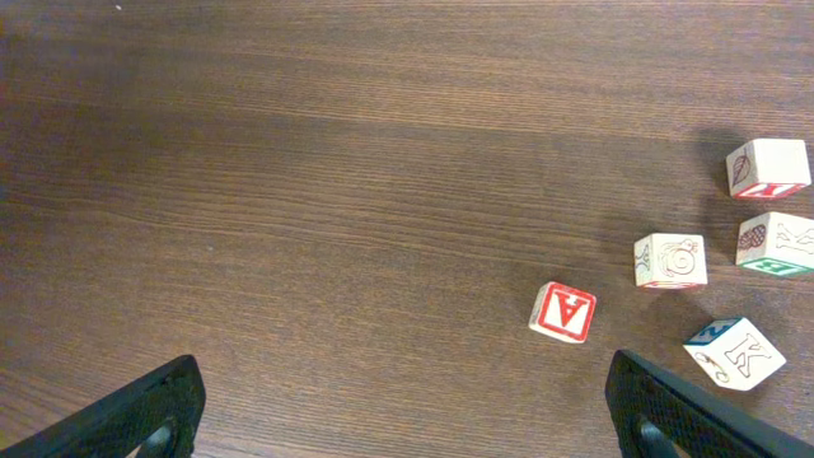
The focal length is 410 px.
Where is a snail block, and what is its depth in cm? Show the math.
Pixel: (672, 260)
Opposite edges: (670, 233), (670, 288)
Apparent span = 288 - 233 = 55 px
Actual span: about 3.5 cm
Distance from the camera = focal length * actual span / apparent span = 410 * 3.5 / 55 = 26.1 cm
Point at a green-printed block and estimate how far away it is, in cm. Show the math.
Pixel: (776, 244)
Opposite edges: (774, 211), (774, 274)
Apparent span = 274 - 211 = 63 px
Actual span: about 4.2 cm
Distance from the camera = focal length * actual span / apparent span = 410 * 4.2 / 63 = 27.3 cm
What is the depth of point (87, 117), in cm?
38.0
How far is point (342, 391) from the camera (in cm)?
28.8
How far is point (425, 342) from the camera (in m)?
0.291
